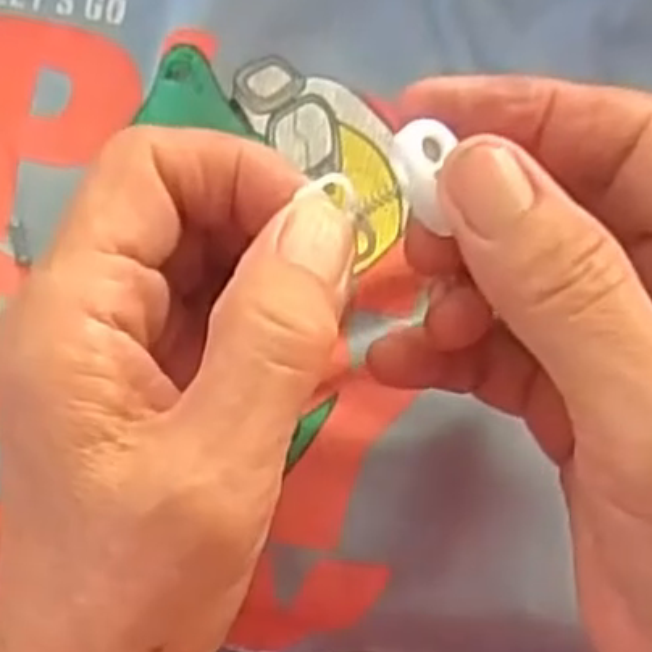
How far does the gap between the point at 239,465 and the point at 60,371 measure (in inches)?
1.55

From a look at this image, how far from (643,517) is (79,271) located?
0.368 feet

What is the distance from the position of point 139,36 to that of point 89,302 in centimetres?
12.1

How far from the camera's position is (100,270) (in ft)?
0.656

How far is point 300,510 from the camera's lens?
0.263 m

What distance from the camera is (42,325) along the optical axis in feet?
0.642

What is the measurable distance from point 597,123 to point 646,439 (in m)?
0.065

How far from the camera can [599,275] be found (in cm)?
19.3

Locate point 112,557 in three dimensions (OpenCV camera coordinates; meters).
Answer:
(-0.039, 0.042, 0.185)

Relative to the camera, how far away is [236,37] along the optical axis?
29.5cm

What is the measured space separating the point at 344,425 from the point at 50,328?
0.097 m

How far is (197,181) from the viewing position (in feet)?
0.696

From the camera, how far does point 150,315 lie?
210mm

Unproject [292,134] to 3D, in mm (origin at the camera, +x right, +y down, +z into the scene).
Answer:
(-10, -50, 291)

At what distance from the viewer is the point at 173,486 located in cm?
18.1

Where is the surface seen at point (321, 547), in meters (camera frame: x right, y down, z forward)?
(-0.001, 0.057, 0.261)

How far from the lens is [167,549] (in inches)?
7.14
